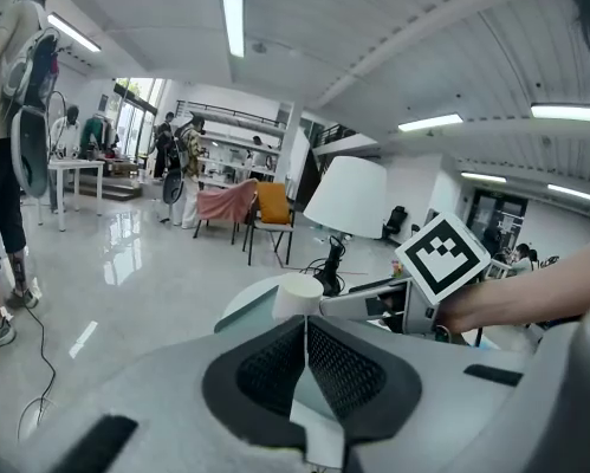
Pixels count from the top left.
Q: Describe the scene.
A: A wide-angle view over a gripper's dark textured jaws shows a bright room with a shiny floor and ceiling strip lights. A lamp with a white shade stands ahead, and an arm beside a black-and-white square marker reaches in from the right. Several people, tables and chairs are in the background.
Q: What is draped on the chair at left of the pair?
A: A pink cloth
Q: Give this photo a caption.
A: A gripper's view of a white-shaded lamp in a busy, bright workspace.
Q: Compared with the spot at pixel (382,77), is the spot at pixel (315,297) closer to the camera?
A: Yes
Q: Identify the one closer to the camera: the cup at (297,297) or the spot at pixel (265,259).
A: cup at (297,297)
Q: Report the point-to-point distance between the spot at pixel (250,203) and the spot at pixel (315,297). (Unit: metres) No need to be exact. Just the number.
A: 1.9
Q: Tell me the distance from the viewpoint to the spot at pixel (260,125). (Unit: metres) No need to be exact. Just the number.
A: 3.0
